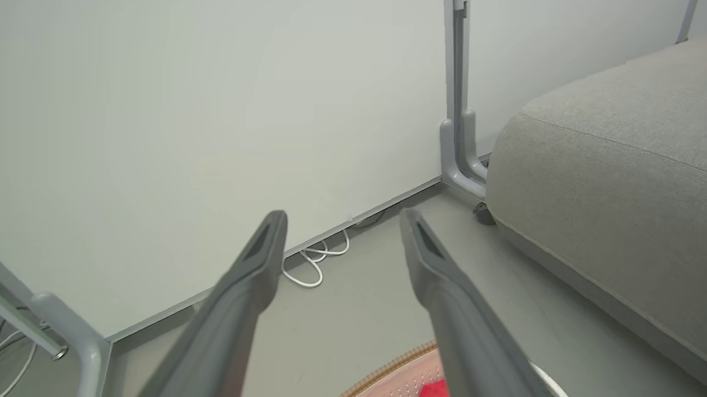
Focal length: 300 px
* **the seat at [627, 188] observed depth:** 14.8 inches
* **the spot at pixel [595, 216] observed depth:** 16.7 inches
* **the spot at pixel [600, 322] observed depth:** 20.9 inches
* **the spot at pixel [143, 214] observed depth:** 21.9 inches
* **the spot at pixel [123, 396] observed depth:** 23.3 inches
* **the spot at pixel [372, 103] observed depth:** 26.5 inches
